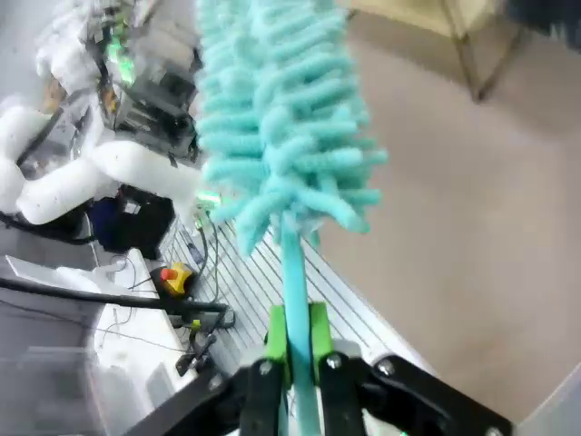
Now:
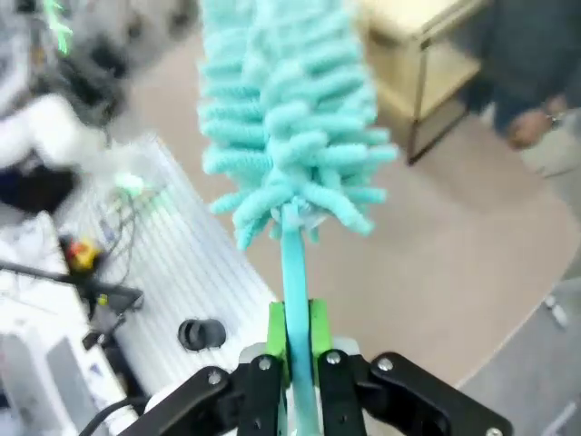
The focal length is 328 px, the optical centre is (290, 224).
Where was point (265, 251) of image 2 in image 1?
[338, 237]
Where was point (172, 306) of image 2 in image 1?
[264, 318]
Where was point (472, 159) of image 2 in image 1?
[546, 76]
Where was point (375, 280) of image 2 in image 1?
[467, 246]
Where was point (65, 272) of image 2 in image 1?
[155, 298]
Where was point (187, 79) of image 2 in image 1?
hidden
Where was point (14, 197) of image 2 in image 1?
[116, 244]
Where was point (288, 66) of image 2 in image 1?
moved
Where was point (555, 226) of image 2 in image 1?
out of view
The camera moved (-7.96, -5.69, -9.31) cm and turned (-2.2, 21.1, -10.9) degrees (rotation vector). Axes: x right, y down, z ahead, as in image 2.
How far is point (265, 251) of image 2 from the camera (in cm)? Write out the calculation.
In image 1: (338, 237)
Lens distortion: small
With the camera's turn undone = (338, 237) rotated by (2.2, -21.1, 10.9) degrees = (214, 222)
Parallax in x = 214 - 265 = -51 px
Pixels from centre = 214 - 290 = -76 px
Depth = (focal length * move right - pixels from centre * move ahead) / parallax = (328 * (-7.96) - (-76) * (-9.31)) / (-51) = (-2610.88 - 707.56) / (-51) = -3318.44 / (-51) = 65.1 cm
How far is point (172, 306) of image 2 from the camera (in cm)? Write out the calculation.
In image 1: (264, 318)
Lens distortion: too large to triangulate
Depth: about 83.6 cm
